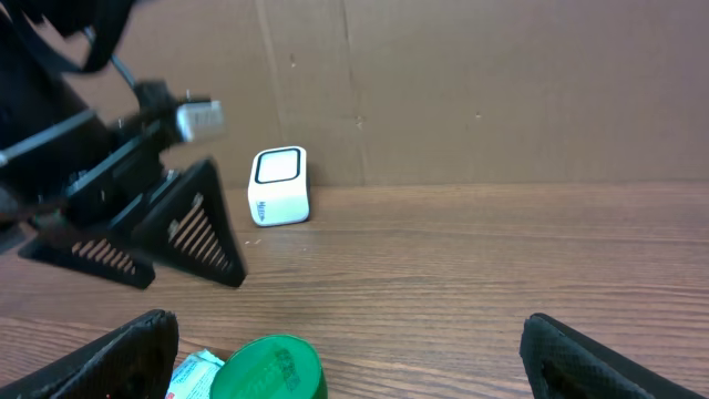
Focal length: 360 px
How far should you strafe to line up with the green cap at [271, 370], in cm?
That's 4.8 centimeters to the left.
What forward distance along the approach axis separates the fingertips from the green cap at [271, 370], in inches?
Approx. 3.1 inches.
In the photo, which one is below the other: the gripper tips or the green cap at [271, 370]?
The green cap at [271, 370] appears below the gripper tips in the photo.
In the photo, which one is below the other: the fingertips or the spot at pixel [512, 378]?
In the photo, the spot at pixel [512, 378] is below the fingertips.
